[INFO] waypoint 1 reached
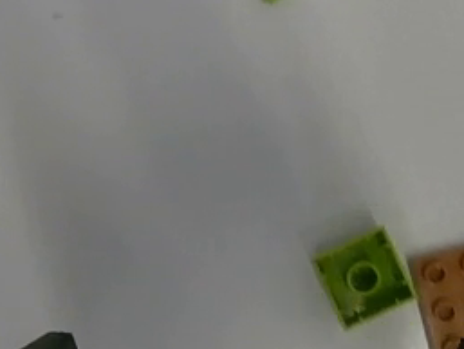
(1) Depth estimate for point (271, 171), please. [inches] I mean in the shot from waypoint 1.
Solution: 12.0 inches
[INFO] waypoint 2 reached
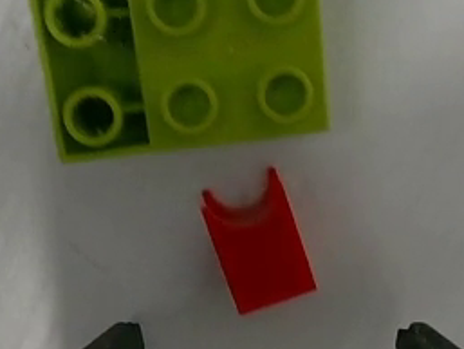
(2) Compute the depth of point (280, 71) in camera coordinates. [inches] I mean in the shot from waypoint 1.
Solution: 12.2 inches
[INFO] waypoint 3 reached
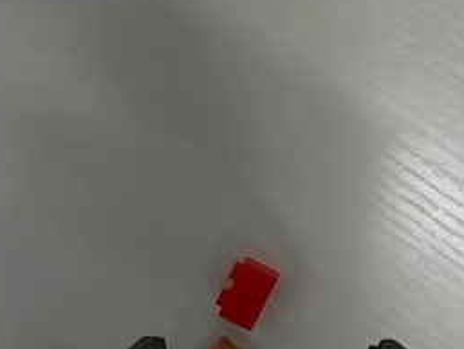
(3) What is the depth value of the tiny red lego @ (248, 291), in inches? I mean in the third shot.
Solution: 7.2 inches
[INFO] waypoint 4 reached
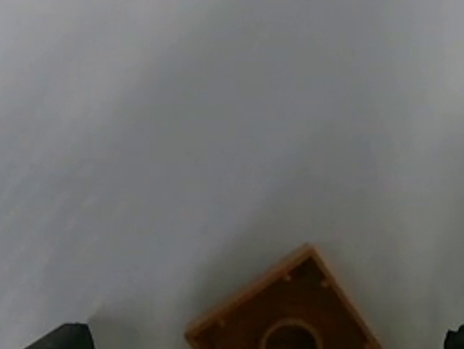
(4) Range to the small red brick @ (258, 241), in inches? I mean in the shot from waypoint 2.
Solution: 5.2 inches
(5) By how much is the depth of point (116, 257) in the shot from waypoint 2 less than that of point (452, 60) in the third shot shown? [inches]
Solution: 1.2 inches
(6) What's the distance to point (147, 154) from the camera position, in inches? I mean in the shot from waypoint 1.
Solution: 12.3 inches
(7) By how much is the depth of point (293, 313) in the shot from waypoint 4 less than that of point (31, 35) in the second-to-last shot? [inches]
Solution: 1.5 inches
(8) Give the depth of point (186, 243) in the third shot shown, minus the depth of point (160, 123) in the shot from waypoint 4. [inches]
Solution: 1.4 inches
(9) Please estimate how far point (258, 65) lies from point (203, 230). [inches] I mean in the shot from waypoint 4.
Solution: 1.4 inches
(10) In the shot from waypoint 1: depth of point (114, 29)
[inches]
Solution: 12.7 inches
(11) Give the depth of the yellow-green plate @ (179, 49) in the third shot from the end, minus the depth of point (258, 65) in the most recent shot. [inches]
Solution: -1.2 inches
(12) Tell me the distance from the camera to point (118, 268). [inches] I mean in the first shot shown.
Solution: 12.1 inches
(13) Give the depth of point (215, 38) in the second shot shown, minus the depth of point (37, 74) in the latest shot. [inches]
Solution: -1.2 inches
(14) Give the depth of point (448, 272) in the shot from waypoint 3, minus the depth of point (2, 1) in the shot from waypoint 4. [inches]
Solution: 1.3 inches
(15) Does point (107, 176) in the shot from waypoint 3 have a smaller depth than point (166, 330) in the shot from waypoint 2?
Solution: No
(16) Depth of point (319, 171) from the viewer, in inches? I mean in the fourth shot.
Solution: 5.9 inches
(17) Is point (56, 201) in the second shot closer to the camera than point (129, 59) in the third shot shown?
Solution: Yes
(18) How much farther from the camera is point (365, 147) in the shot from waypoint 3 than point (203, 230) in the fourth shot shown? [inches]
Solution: 1.2 inches
